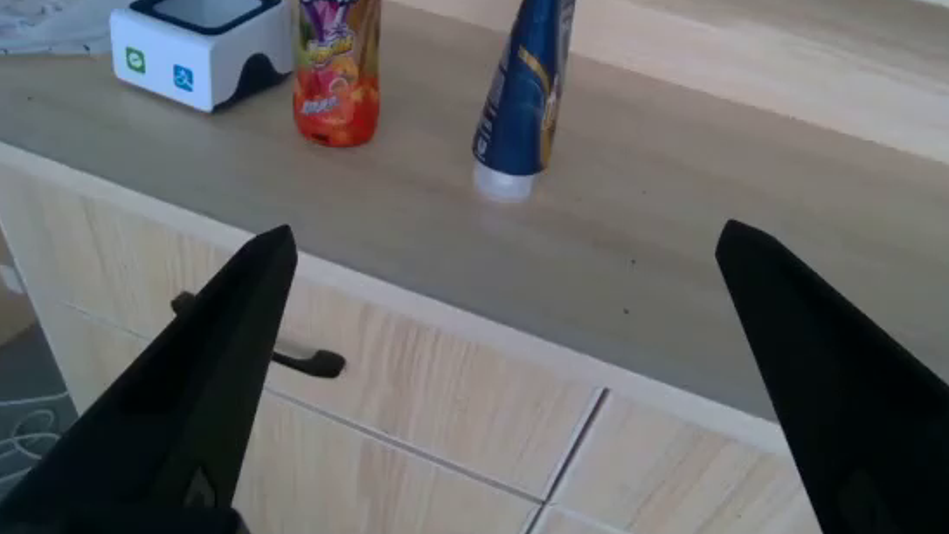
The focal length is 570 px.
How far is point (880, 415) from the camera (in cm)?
7.6
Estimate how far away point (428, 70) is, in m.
0.571
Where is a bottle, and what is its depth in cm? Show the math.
Position in the image: (338, 40)
Edge pixels: (300, 49), (378, 50)
Span in pixels = √((378 − 300)² + (50 − 49)²) = 78 px
True span ≈ 5.5 cm
Distance = focal length × true span ÷ span in pixels = 570 × 5.5 ÷ 78 = 40.2 cm
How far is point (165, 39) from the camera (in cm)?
41.5
